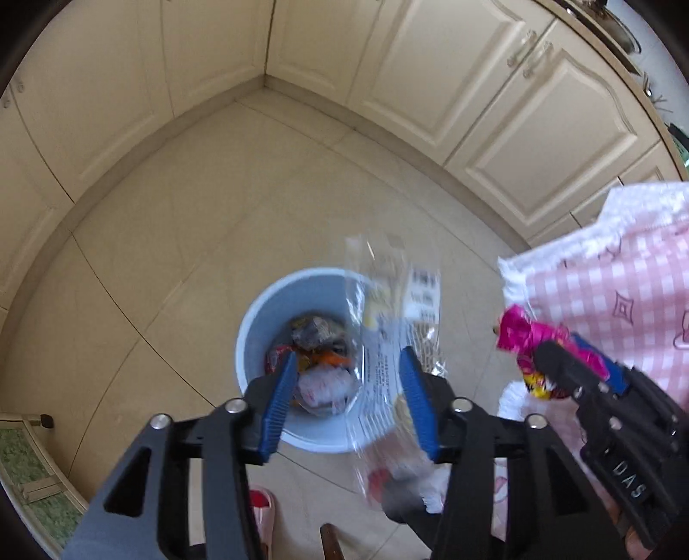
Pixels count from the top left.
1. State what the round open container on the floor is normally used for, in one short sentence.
It is normally used for collecting rubbish.
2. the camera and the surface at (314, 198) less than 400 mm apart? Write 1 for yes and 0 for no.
0
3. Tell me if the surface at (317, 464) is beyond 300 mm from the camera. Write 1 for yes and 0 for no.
1
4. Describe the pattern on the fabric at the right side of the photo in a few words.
pink and white checks
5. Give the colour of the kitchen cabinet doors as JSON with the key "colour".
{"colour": "cream"}
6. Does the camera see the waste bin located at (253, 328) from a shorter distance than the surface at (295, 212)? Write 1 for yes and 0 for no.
1
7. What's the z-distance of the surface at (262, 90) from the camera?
about 870 mm
